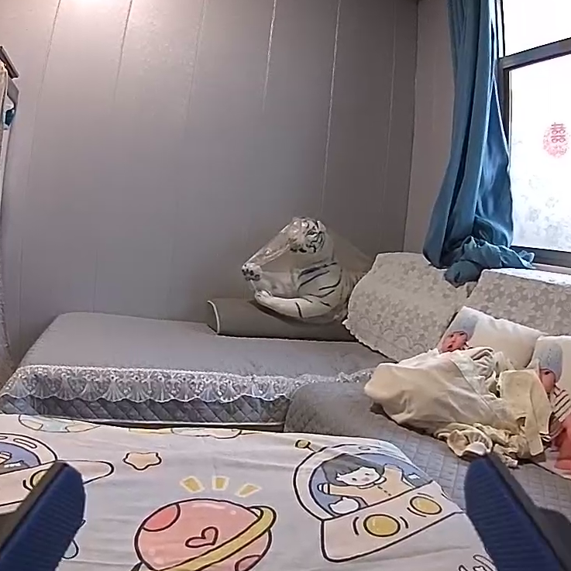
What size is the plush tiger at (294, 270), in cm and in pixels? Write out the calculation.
True size ≈ 49.7 cm
Edges: (274, 238), (327, 320)
Size in the image = √((327 − 274)² + (320 − 238)²) = 98 px
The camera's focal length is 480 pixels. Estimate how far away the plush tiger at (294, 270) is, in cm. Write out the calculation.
Depth = focal length × true size / size in the image = 480 × 49.7 / 98 = 243.4 cm
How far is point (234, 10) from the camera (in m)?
2.215
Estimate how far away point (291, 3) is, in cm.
230.0
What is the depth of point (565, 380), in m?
1.103
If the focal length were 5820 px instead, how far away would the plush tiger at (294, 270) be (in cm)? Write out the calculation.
Depth = focal length × true size / size in the image = 5820 × 49.7 / 98 = 2951.6 cm
